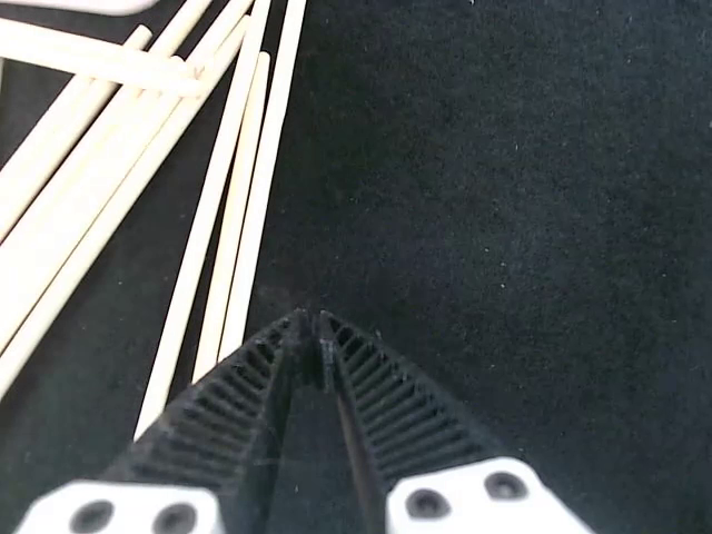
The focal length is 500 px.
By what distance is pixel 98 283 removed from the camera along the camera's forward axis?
0.152 m

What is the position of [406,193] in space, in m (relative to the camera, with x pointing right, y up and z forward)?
(0.018, 0.021, 0.161)

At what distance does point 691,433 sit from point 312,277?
126 mm

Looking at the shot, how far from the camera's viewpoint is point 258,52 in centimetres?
16.1

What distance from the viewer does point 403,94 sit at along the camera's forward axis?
0.166m

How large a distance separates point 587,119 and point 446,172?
5.1cm

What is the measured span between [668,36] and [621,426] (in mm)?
132

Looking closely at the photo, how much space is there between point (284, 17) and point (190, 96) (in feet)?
0.137

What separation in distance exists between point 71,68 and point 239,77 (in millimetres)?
50

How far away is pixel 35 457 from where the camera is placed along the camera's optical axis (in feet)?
0.473

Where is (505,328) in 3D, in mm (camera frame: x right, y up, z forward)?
(48, -21, 156)

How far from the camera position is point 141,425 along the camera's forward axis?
0.146 metres

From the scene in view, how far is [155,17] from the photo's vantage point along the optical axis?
165 mm

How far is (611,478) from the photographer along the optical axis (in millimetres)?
151

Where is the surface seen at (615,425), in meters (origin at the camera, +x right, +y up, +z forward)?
(0.081, -0.050, 0.154)

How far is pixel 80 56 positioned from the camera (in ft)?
0.497

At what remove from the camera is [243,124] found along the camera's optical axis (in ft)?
0.519

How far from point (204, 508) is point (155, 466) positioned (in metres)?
0.015
